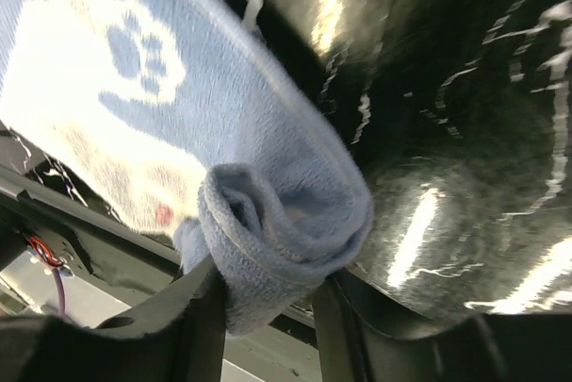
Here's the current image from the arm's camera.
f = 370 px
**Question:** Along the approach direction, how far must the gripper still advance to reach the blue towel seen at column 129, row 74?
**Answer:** 4.9 cm in the pointing direction.

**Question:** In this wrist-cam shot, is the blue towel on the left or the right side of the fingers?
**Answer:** Left, no doubt.

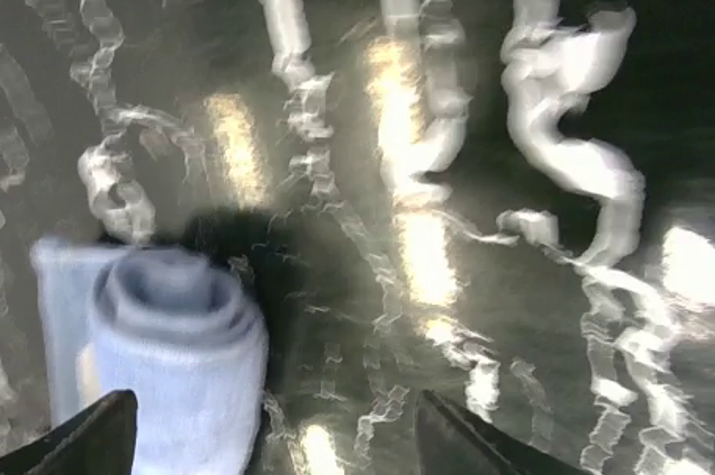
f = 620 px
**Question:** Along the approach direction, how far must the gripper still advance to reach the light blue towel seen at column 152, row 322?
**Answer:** 5.3 cm in the pointing direction.

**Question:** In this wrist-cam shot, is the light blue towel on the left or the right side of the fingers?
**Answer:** Left, no doubt.

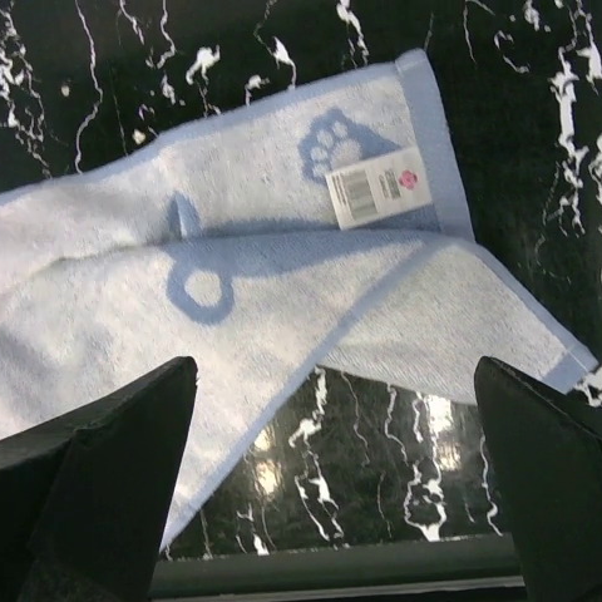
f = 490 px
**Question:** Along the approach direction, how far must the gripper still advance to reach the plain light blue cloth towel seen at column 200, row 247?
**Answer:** 10.6 cm in the pointing direction.

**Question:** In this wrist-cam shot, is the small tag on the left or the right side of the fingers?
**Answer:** Right, no doubt.

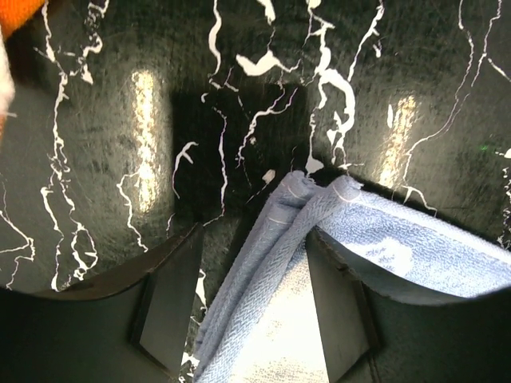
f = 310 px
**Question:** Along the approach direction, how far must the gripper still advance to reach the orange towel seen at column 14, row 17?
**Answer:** 3.0 cm in the pointing direction.

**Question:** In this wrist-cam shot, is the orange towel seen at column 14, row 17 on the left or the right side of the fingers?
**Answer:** Left, no doubt.

